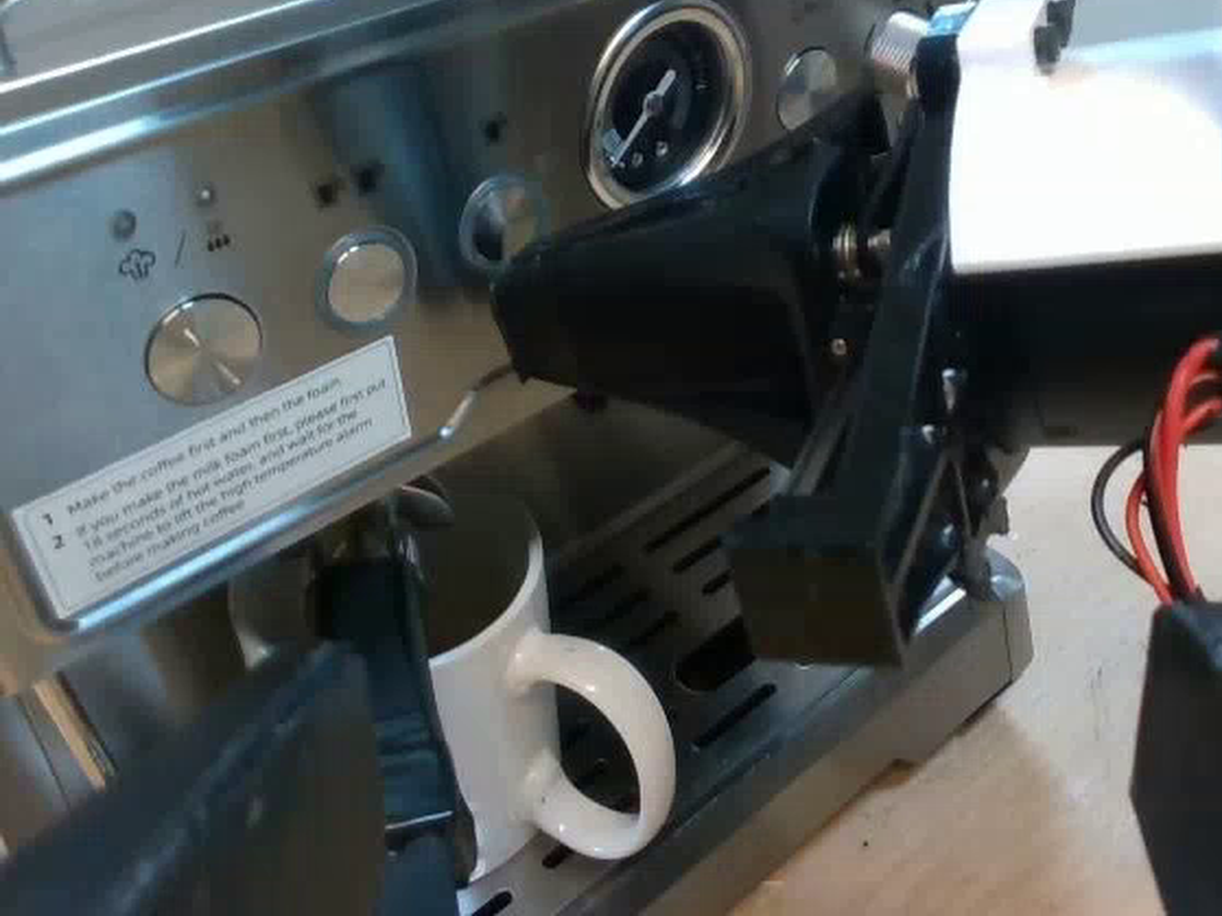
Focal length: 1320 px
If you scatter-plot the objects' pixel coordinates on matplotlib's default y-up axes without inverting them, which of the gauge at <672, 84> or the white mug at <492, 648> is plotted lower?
the gauge
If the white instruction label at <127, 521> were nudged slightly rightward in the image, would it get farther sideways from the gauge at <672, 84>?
no
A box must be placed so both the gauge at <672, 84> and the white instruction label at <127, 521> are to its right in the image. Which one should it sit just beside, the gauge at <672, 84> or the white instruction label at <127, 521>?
the white instruction label
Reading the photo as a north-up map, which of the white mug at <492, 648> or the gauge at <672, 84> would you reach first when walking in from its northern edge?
the gauge
